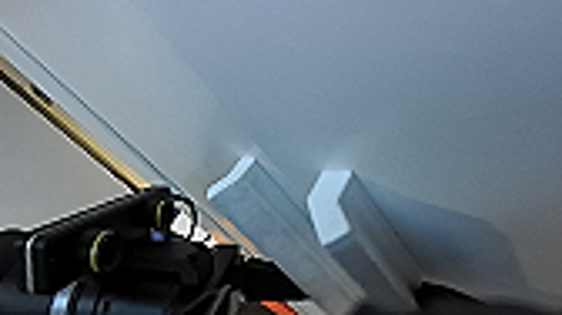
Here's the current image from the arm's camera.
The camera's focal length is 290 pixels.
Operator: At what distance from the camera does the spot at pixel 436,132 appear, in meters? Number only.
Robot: 0.075
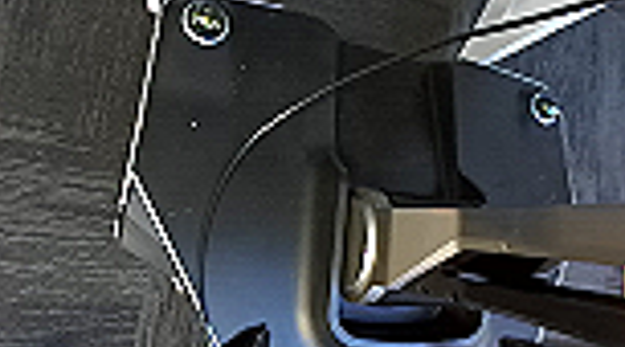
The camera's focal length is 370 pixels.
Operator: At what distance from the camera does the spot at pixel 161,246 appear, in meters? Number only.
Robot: 0.407
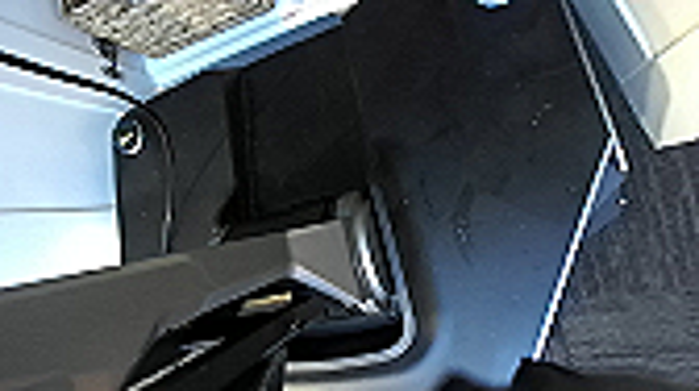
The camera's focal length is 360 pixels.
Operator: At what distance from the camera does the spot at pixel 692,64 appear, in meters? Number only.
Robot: 0.376
